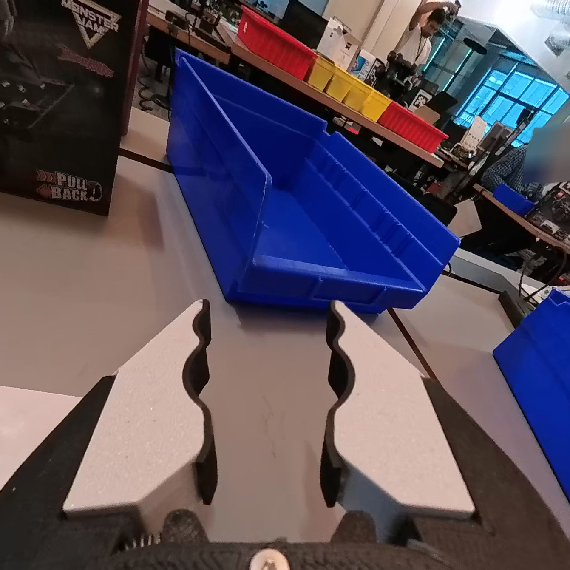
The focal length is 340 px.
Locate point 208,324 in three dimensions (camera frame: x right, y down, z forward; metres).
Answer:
(-0.028, 0.015, 0.123)

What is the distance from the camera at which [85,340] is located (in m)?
0.182

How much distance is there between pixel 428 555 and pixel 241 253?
207 millimetres

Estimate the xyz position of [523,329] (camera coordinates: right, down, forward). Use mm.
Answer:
(286, 58, 425)

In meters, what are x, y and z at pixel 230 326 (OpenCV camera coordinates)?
(-0.041, 0.032, 0.249)

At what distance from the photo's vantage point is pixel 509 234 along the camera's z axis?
301.3cm

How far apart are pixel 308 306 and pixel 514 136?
11.623ft

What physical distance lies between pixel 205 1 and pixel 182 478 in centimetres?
266.4

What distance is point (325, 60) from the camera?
5.166ft

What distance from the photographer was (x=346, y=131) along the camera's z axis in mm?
1859

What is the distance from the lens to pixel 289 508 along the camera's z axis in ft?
0.529

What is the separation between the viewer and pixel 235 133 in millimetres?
248

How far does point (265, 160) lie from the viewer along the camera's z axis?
500 millimetres

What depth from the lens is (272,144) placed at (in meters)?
0.490

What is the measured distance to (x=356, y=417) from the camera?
0.251ft
